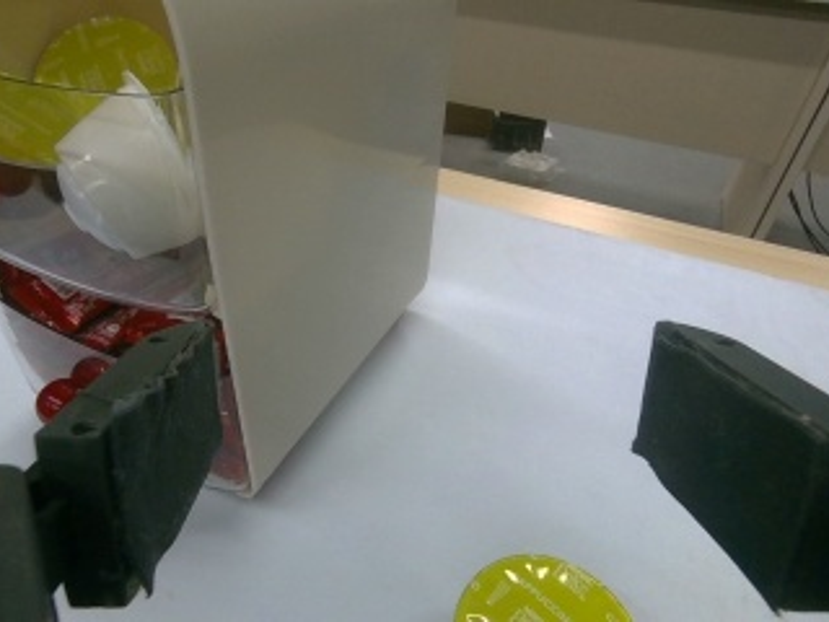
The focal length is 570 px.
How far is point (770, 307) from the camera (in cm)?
34.4
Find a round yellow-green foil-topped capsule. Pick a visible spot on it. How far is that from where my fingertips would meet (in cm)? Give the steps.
Where the fingertips would meet: pixel (421, 343), depth ≈ 11.2 cm
Round yellow-green foil-topped capsule: pixel (540, 592), depth ≈ 16.4 cm
Ahead = object depth - fingertip depth = 16.4 - 11.2 = 5.2 cm
Right of the fingertips ≈ 3.9 cm
Down from the fingertips ≈ 7.6 cm
Distance = sqrt(ahead^2 + right^2 + down^2) = sqrt(5.2^2 + 3.9^2 + 7.6^2) = 10.0 cm
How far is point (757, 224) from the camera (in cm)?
152.4
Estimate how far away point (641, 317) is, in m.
0.330
